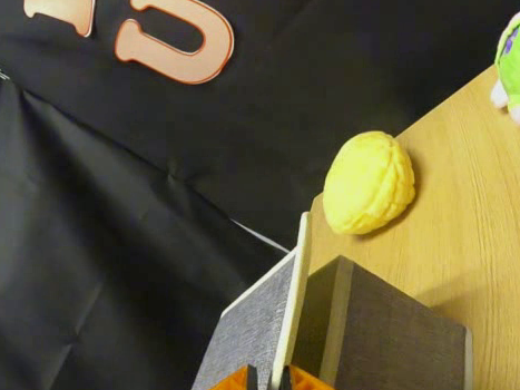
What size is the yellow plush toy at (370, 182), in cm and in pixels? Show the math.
Physical size ≈ 12.6 cm
Endpoints: (325, 182), (413, 182)
Apparent size = 413 - 325 = 88 px
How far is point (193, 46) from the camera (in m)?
0.73
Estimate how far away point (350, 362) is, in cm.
18.3
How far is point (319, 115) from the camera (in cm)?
79.2
